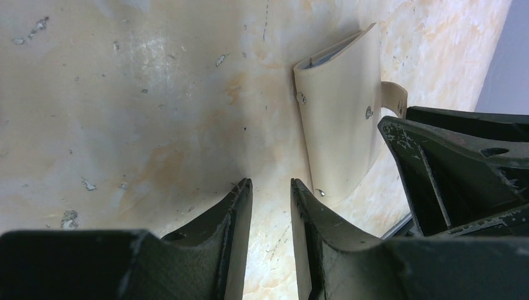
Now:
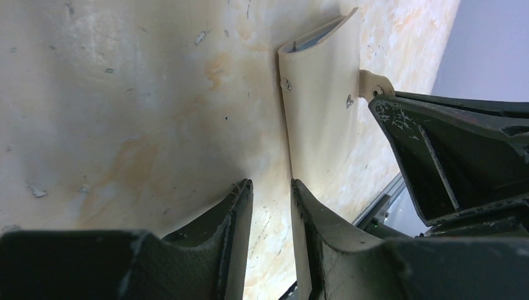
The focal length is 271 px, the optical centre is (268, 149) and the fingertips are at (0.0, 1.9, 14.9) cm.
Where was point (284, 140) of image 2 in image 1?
[302, 149]
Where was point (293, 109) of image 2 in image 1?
[309, 121]
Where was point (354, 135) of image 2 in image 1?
[377, 146]
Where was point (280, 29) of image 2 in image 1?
[296, 48]
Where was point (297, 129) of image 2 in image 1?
[314, 139]
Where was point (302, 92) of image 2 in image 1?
[318, 105]
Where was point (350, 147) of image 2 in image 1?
[374, 158]
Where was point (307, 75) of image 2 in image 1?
[322, 89]
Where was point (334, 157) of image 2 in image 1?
[353, 167]
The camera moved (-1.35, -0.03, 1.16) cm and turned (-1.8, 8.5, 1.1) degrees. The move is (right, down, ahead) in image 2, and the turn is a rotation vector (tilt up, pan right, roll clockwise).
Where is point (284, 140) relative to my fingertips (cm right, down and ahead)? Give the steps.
In image 1: (302, 149)
Lens distortion: small
Corrected for the turn = (302, 149) rotated by (1.8, -8.5, -1.1) degrees = (262, 140)
Parallax in x = 262 − 284 = -22 px
Pixels from centre = 262 − 268 = -6 px
Depth = (focal length × move right − pixels from centre × move ahead) ÷ parallax = (271 × (-1.35) − (-6) × 1.16) ÷ (-22) = (-365.85 − (-6.96)) ÷ (-22) = -358.89 ÷ (-22) = 16.3 cm
Right of the camera = (x − centre x) × depth ÷ focal length = (284 − 268) × 16.3 ÷ 271 = 1.0 cm
Down from the camera = (y − centre y) × depth ÷ focal length = (140 − 149) × 16.3 ÷ 271 = -0.5 cm
Offset = (right, down, depth) − fingertips = (1.0, -0.5, 16.3) − (0.0, 1.9, 14.9) = (1.0, -2.4, 1.4) cm
If I closed now, would that point be between the fingertips? no
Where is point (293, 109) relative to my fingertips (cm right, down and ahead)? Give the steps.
In image 1: (309, 121)
Lens distortion: small
Corrected for the turn = (309, 121) rotated by (1.8, -8.5, -1.1) degrees = (268, 112)
Parallax in x = 268 − 293 = -25 px
Pixels from centre = 268 − 268 = 0 px
Depth = (focal length × move right − pixels from centre × move ahead) ÷ parallax = (271 × (-1.35) − 0 × 1.16) ÷ (-25) = (-365.85 − 0) ÷ (-25) = -365.85 ÷ (-25) = 14.6 cm
Right of the camera = (x − centre x) × depth ÷ focal length = (293 − 268) × 14.6 ÷ 271 = 1.3 cm
Down from the camera = (y − centre y) × depth ÷ focal length = (109 − 149) × 14.6 ÷ 271 = -2.2 cm
Offset = (right, down, depth) − fingertips = (1.3, -2.2, 14.6) − (0.0, 1.9, 14.9) = (1.3, -4.1, -0.3) cm
If I closed now, would that point be between the fingertips? no
